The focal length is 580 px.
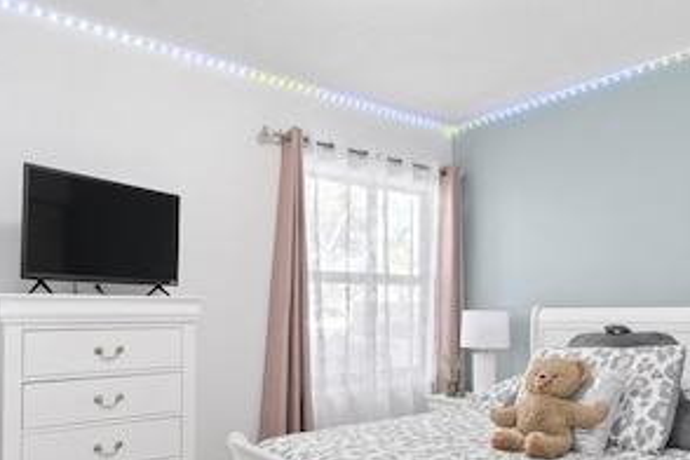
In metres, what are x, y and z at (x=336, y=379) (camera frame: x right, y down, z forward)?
(-0.06, 0.91, 3.37)

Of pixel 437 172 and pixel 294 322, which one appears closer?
pixel 294 322

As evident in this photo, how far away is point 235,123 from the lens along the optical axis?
127 inches

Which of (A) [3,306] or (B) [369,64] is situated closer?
(A) [3,306]

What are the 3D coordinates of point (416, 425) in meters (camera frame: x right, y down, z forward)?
(0.30, 0.85, 2.39)

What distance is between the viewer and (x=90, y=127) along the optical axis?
274cm

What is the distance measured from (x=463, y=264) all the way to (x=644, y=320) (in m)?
1.31

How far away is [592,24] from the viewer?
2.86 m

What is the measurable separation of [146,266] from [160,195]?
0.33m

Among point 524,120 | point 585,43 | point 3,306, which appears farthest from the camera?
point 524,120

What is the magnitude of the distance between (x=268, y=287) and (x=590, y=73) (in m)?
2.10

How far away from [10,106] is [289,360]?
1.77 meters

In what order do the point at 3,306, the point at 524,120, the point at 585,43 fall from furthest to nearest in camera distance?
1. the point at 524,120
2. the point at 585,43
3. the point at 3,306

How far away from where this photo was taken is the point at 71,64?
2.73m

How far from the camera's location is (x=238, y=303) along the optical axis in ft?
10.2

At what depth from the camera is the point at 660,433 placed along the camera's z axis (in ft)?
6.46

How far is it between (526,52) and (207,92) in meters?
1.63

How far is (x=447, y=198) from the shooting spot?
13.3 ft

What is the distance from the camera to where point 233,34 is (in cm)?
289

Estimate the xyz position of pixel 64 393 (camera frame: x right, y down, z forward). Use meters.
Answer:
(-1.05, 0.62, 2.04)

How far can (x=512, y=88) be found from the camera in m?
3.61

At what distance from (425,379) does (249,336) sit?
1.33m
